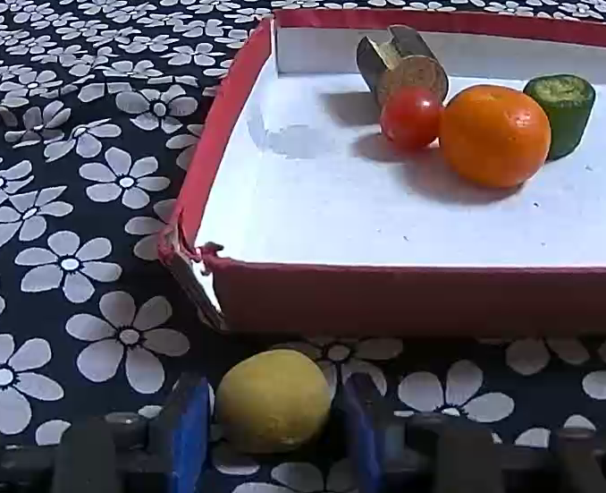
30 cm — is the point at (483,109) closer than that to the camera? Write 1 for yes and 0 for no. 1
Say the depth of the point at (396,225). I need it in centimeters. Approximately 23.5 cm.
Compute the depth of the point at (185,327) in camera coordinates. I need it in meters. It's about 0.198 m away.
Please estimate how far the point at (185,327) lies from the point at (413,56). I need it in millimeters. About 156 mm, straight-line.
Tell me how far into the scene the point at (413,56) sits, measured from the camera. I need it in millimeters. 277 mm or so.
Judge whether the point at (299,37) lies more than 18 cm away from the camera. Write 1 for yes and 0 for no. 1
